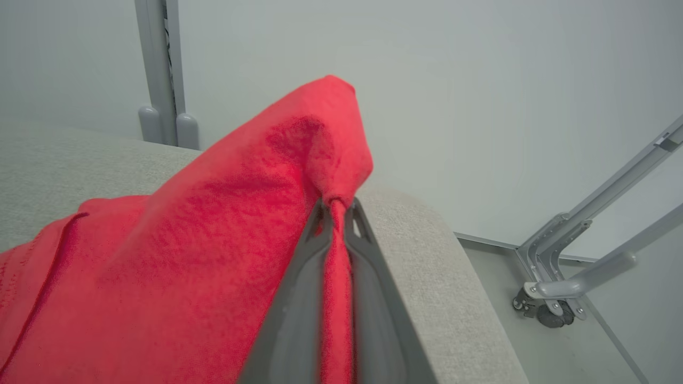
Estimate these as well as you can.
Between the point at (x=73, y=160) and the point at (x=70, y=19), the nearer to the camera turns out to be the point at (x=73, y=160).
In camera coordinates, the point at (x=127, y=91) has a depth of 18 inches.
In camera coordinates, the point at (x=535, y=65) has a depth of 18 inches.
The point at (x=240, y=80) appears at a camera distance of 18 inches.
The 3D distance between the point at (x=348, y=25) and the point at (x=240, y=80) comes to 8 inches.
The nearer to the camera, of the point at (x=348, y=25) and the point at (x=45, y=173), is the point at (x=45, y=173).
